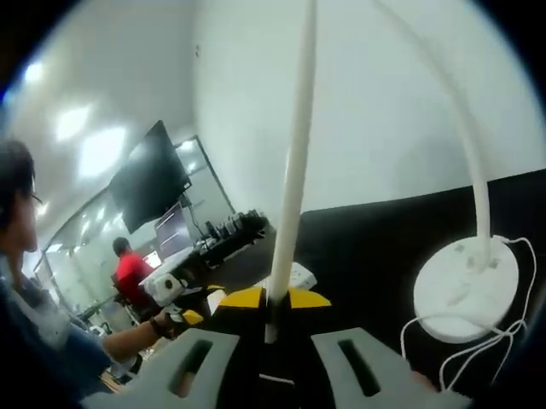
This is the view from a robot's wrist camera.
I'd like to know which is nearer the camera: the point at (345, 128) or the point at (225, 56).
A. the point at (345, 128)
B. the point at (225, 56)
A. the point at (345, 128)
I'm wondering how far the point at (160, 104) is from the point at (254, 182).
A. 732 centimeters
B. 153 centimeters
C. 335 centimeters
B. 153 centimeters
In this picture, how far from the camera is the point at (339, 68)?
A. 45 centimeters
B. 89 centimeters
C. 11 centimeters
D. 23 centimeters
A. 45 centimeters
